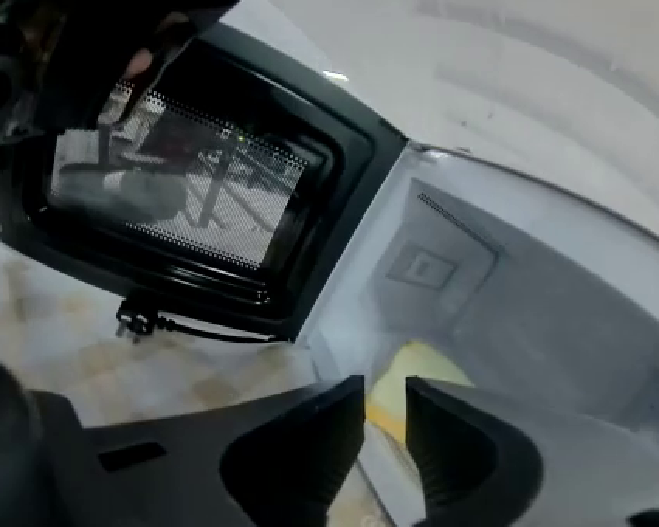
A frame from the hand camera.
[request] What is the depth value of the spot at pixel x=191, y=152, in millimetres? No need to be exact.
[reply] The camera is 184mm from the spot at pixel x=191, y=152.
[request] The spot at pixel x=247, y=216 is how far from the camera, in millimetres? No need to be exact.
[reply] Depth: 215mm.
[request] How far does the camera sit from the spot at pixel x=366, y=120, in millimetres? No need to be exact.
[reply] Depth: 163mm.
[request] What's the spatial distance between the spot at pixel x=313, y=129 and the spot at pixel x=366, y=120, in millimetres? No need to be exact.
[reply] 41mm or so.
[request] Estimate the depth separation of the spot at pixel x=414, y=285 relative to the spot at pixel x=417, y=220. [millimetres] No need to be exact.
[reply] 88mm, approximately.
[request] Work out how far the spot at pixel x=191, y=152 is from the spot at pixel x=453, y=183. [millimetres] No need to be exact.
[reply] roughly 215mm
